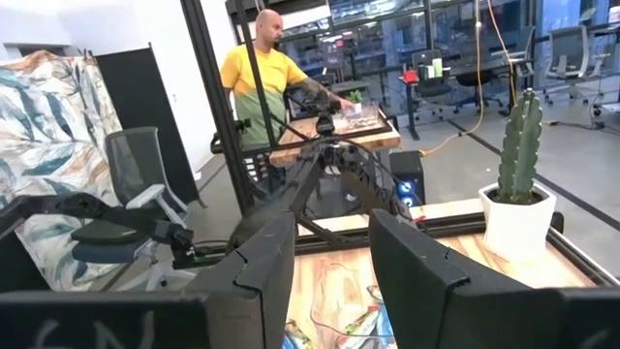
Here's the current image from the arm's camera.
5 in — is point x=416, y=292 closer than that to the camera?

yes

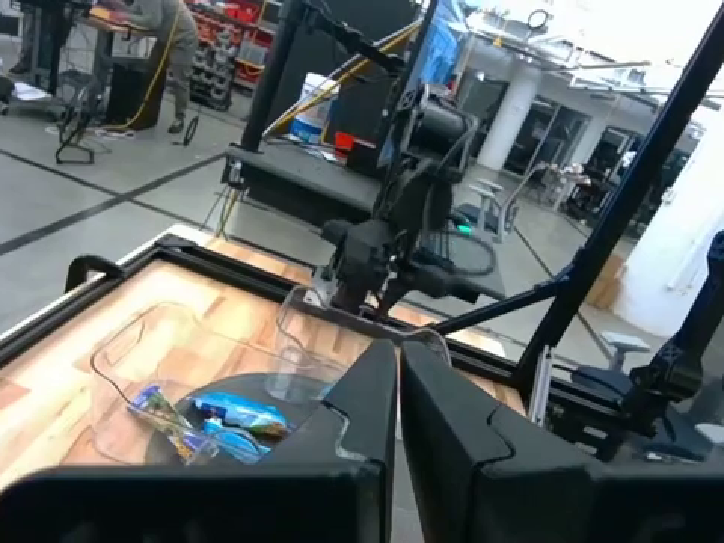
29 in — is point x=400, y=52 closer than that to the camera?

no

